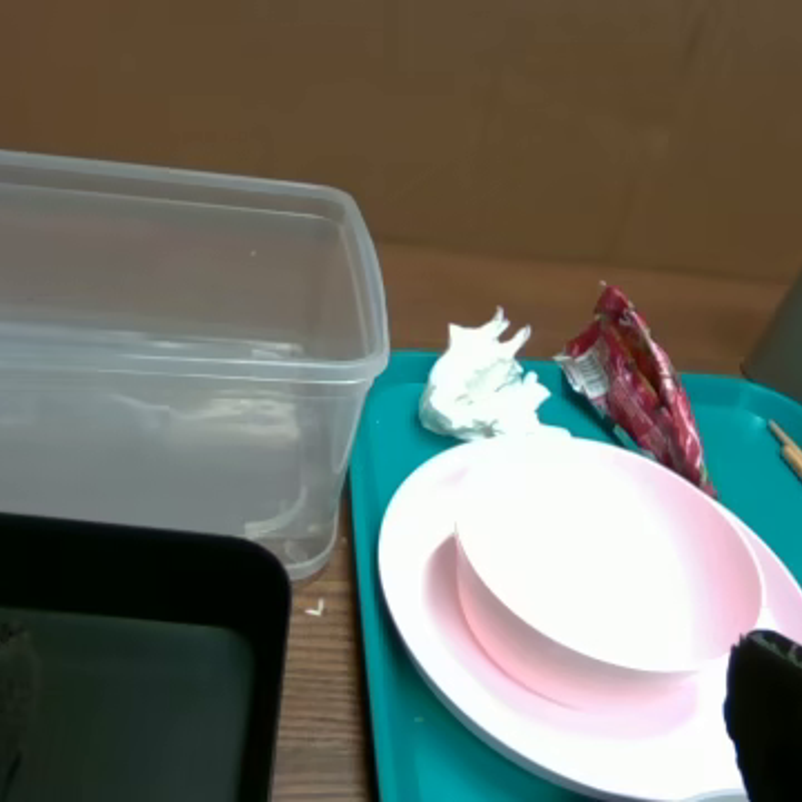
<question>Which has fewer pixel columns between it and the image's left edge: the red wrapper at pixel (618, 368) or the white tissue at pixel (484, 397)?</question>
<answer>The white tissue</answer>
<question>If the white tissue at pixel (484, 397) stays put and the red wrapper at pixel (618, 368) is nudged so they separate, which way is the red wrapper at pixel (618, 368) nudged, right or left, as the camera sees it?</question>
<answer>Right</answer>
